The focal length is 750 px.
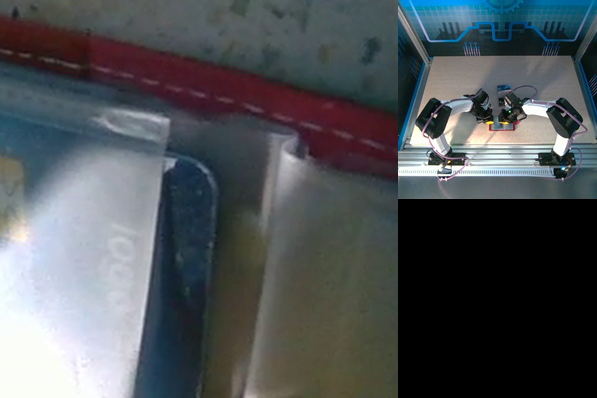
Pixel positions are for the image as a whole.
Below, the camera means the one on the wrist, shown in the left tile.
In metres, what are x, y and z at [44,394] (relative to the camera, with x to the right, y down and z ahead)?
(-0.021, 0.027, 0.099)

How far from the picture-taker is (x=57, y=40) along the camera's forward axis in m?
0.081

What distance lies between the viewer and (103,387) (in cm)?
9.3

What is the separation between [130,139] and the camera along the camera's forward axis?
75 mm

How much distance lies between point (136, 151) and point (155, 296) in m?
0.016

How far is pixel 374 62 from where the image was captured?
0.225 feet

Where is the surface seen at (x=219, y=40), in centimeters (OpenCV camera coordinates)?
(0.2, -1.5, 7.4)

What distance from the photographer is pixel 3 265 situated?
92 mm

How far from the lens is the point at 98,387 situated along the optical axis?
0.093m

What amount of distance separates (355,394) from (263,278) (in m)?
0.014

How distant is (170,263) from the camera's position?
0.256 feet

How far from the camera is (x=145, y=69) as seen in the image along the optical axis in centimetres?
7.6

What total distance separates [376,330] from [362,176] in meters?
0.015

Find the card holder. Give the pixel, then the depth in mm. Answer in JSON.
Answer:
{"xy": [233, 94], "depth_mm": 73}

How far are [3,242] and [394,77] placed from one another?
0.161 feet
